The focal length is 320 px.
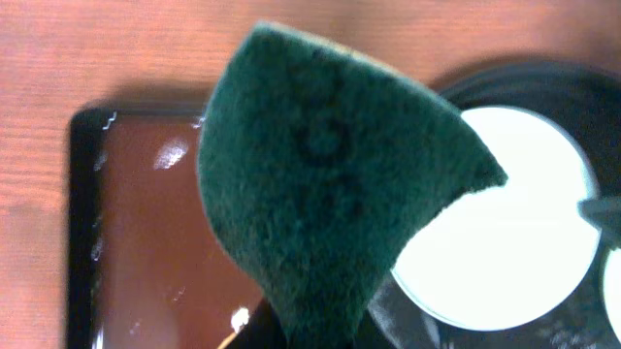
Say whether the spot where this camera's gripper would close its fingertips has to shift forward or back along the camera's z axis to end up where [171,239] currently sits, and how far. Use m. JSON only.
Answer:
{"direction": "forward", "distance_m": 0.185}

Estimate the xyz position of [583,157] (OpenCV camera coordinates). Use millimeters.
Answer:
(253, -16, 291)

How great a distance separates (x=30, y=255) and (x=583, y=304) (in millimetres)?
507

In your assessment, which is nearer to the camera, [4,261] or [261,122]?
[261,122]

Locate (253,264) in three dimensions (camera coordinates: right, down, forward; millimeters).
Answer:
(-13, 20, 69)

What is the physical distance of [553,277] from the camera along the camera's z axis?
0.29 meters

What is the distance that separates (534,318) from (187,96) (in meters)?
0.38

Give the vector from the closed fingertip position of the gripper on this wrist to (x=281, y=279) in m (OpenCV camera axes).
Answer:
(-0.006, -0.011, -0.028)

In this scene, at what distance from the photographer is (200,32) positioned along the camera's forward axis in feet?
0.93

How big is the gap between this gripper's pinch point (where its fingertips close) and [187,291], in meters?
0.23

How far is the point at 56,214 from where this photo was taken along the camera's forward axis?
279 millimetres

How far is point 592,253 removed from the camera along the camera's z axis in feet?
0.95

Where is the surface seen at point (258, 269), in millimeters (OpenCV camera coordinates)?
(-12, 21, 69)

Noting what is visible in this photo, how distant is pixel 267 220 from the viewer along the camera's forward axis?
67mm

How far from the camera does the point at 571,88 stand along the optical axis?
29.0 cm

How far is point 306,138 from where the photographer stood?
0.210 feet

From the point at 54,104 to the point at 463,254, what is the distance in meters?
0.39

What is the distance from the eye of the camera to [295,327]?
0.216 ft

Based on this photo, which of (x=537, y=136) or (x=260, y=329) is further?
(x=537, y=136)

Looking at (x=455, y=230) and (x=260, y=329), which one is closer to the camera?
(x=260, y=329)

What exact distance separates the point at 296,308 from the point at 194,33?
28.8 cm

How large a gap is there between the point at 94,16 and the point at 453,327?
0.43m

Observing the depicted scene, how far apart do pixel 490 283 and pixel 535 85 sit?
0.19 meters

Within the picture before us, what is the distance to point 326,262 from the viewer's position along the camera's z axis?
2.57 inches

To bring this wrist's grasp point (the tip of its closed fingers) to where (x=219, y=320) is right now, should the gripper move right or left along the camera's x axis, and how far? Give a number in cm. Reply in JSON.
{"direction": "left", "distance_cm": 8.2}
